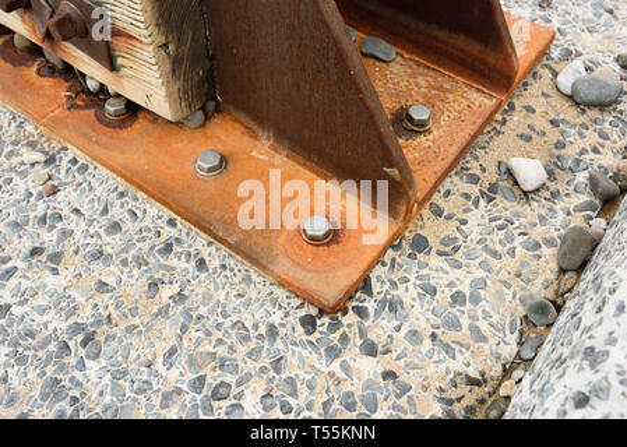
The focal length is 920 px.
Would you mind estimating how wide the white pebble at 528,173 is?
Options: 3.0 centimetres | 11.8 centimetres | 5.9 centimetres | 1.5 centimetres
3.0 centimetres

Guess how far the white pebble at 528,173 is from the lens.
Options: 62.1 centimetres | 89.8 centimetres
89.8 centimetres

